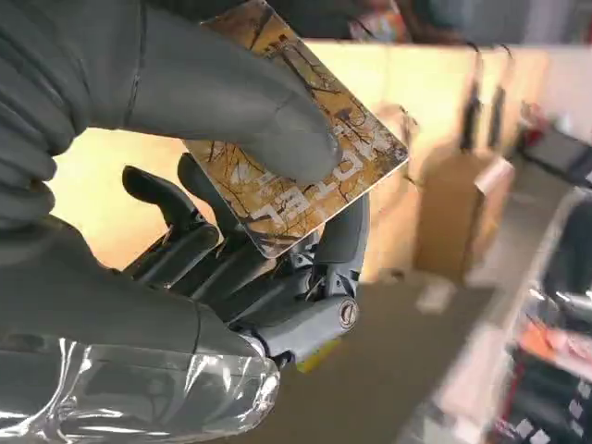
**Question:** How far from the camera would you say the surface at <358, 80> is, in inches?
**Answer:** Somewhere near 20.7 inches.

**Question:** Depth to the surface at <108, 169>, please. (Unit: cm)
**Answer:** About 31.0 centimeters.

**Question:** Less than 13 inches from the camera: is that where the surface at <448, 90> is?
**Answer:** no

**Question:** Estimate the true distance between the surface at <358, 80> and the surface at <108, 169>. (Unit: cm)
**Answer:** roughly 34.3 centimeters

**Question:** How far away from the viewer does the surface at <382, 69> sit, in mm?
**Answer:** Approximately 563 millimeters.

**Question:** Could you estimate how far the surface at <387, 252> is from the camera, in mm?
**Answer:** Depth: 801 millimeters.

